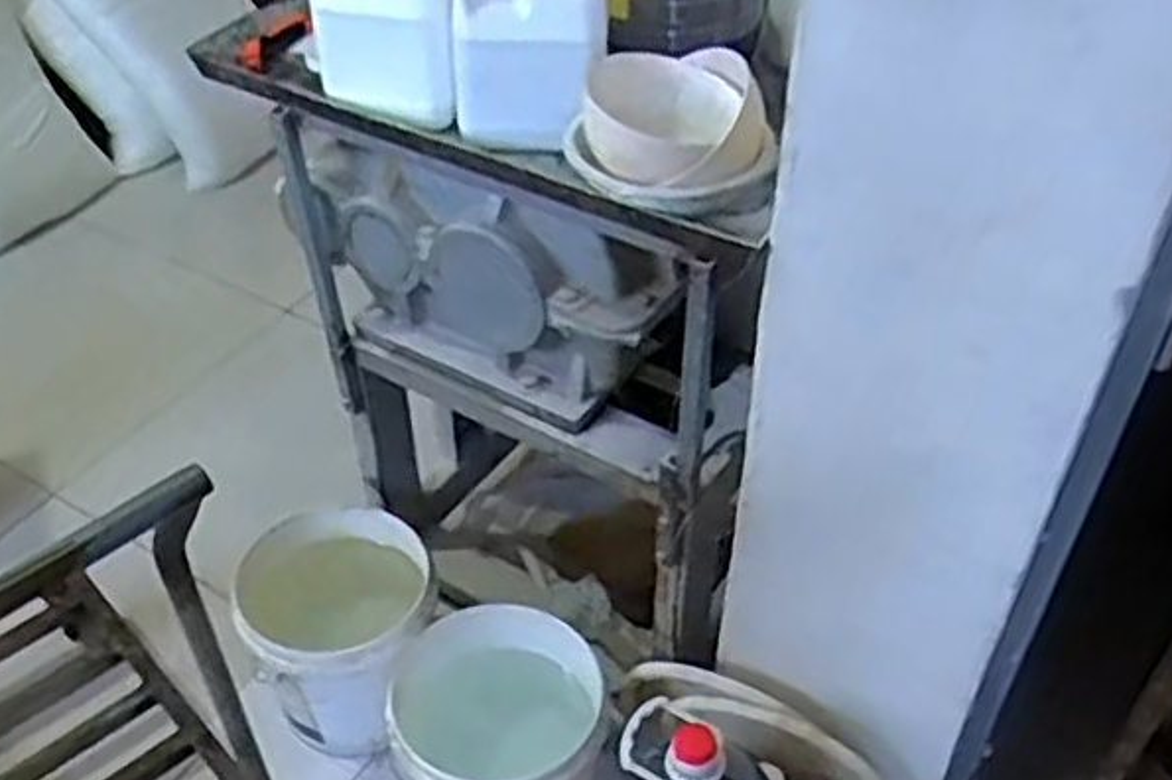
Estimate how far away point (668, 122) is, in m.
0.997
